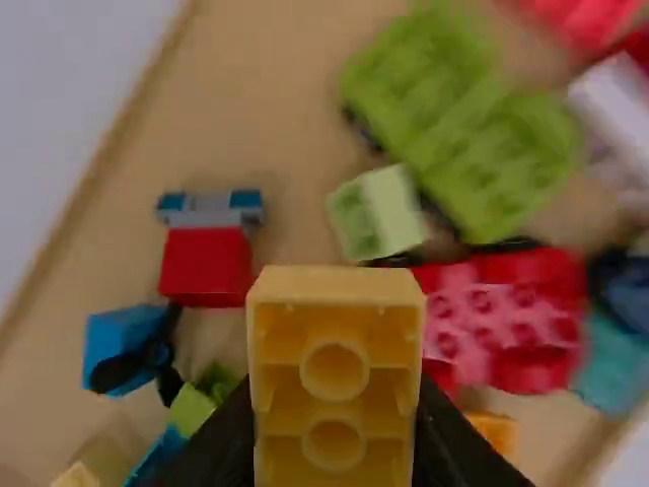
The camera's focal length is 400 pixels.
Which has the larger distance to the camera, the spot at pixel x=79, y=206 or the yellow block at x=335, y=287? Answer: The spot at pixel x=79, y=206
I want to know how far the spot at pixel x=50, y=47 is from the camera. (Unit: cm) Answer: ~18.8 cm
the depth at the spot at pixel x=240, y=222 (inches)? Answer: ~6.2 in
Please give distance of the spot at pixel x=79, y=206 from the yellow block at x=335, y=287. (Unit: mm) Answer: ~171 mm
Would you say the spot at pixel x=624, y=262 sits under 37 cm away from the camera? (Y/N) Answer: Y
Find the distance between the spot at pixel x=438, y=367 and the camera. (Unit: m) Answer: ~0.154 m
